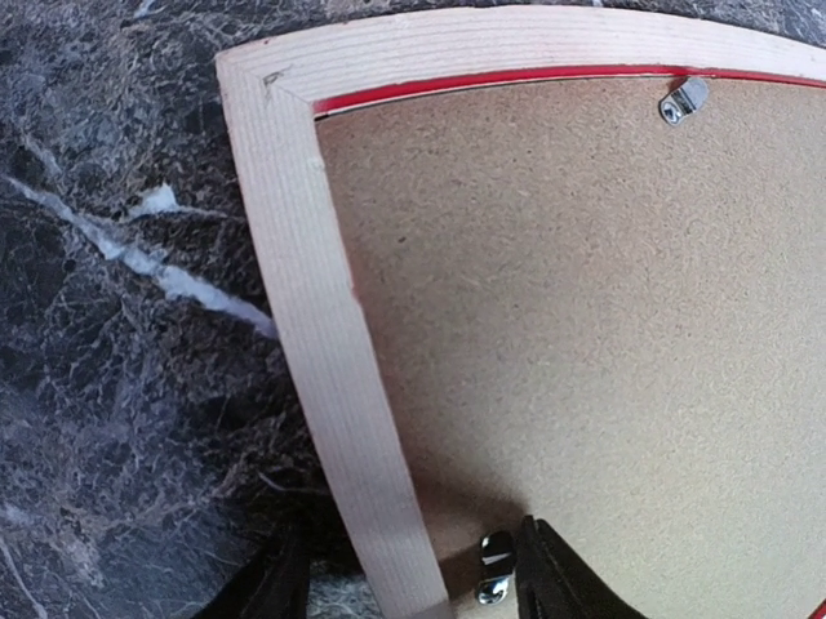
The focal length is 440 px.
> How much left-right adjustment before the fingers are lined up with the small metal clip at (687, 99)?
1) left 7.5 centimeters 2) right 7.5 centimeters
2
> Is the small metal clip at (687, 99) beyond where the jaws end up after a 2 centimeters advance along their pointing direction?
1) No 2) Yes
2
